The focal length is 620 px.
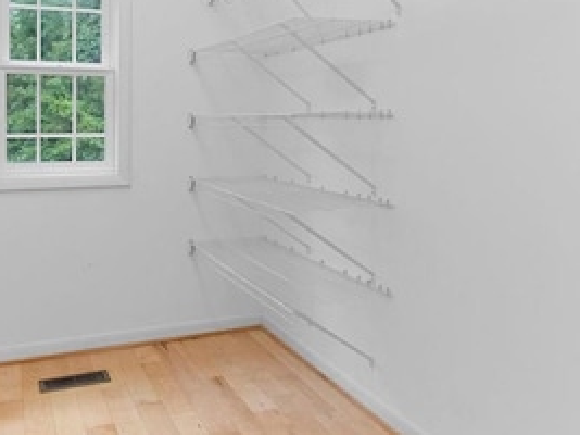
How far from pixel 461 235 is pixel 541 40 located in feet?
2.10

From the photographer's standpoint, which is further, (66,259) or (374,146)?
(66,259)

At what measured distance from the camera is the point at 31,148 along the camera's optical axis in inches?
119

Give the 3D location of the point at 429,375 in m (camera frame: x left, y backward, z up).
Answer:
(-0.46, -2.17, -0.51)

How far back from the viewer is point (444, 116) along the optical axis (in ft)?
6.45

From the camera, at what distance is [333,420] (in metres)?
2.45

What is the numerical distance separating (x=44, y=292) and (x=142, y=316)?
1.60ft

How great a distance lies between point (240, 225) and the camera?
3.35m

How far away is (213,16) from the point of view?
317cm

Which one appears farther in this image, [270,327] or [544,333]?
[270,327]

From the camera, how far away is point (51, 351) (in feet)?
10.0

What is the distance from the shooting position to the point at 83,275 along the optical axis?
10.1 feet

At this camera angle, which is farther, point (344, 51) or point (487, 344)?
point (344, 51)

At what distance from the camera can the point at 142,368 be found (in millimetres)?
2918

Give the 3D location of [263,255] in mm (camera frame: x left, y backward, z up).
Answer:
(132, -3201, -175)

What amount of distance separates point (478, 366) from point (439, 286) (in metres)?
0.27

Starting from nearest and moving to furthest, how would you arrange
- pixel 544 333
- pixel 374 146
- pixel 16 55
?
pixel 544 333 < pixel 374 146 < pixel 16 55

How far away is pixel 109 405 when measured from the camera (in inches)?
101

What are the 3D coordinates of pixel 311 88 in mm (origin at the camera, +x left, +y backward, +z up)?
(-97, -2741, 589)

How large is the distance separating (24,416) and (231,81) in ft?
5.91

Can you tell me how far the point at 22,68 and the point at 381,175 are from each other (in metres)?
1.79

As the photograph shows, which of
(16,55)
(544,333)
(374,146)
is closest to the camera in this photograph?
(544,333)

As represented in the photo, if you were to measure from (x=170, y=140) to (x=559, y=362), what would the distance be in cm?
212
